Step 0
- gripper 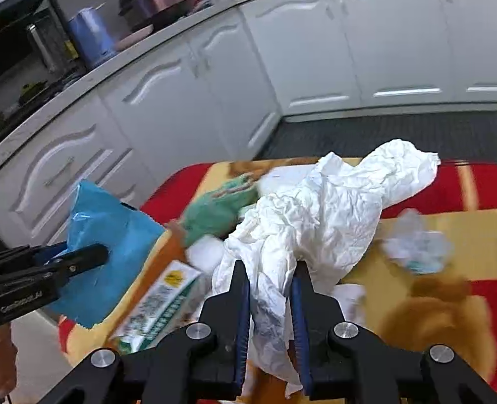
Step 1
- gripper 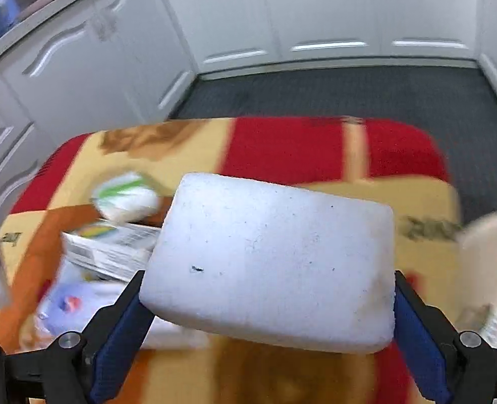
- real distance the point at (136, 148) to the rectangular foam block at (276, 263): 32.7 cm.
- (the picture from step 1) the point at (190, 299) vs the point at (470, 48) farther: The point at (470, 48).
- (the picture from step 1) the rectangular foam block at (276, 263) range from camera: 9.8 cm.
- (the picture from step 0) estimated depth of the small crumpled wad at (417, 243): 23.3 cm.
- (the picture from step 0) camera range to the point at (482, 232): 23.6 cm.
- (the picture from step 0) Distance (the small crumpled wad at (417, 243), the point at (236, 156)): 113.3 cm.
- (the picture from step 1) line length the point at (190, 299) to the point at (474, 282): 38.3 cm.
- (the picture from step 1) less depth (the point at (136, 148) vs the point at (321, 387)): The point at (321, 387).
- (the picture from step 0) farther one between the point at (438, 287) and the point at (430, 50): The point at (430, 50).
